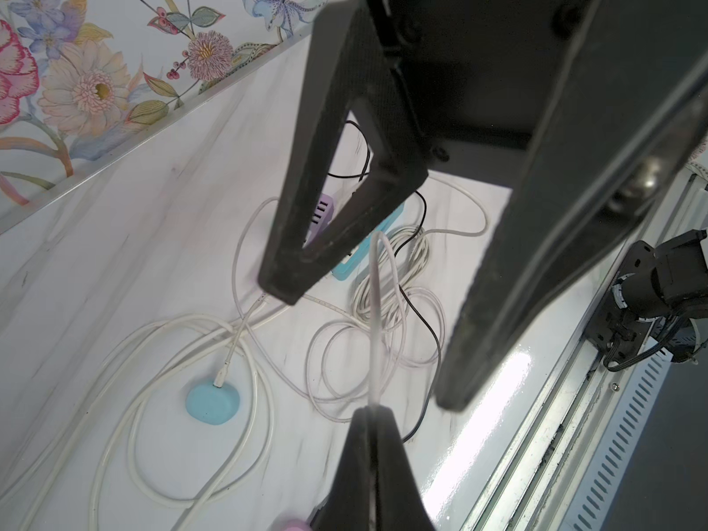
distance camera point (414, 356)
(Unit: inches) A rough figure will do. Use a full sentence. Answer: Point (414, 356) lies at roughly 16 in from the camera.
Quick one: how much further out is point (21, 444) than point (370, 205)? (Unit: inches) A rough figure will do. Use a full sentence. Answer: Depth-wise, point (21, 444) exceeds point (370, 205) by 10 in.
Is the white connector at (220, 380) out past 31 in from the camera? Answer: no
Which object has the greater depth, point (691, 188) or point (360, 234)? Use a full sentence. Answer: From the camera's viewpoint, the farther of point (691, 188) and point (360, 234) is point (691, 188).
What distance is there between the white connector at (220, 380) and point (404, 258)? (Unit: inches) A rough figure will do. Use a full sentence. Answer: Point (404, 258) lies at a distance from the white connector at (220, 380) of about 11 in.
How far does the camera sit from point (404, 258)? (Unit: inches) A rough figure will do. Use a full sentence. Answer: Point (404, 258) is at a depth of 18 in.
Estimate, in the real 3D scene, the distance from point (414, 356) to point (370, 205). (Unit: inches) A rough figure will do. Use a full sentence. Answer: The distance of point (414, 356) from point (370, 205) is about 13 in.
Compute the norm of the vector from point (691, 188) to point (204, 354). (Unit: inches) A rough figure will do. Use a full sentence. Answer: Point (204, 354) lies at a distance from point (691, 188) of about 34 in.
